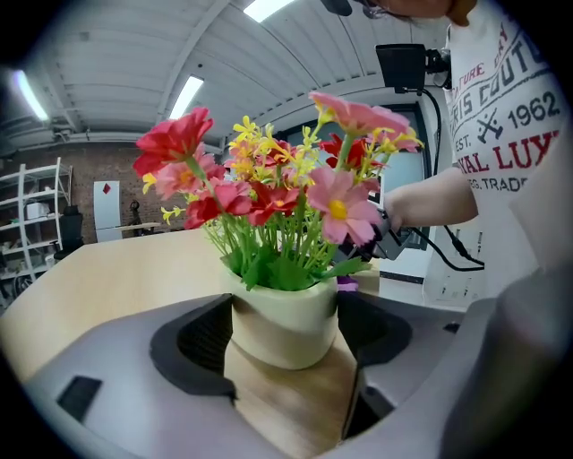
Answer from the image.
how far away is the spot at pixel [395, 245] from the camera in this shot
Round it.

19 centimeters

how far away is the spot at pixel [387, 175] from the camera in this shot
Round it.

176 centimeters

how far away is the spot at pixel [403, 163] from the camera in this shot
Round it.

158 centimeters

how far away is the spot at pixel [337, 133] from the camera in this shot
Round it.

212 centimeters

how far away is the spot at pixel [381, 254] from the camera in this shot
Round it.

19 centimeters

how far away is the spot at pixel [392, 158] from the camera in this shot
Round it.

166 centimeters

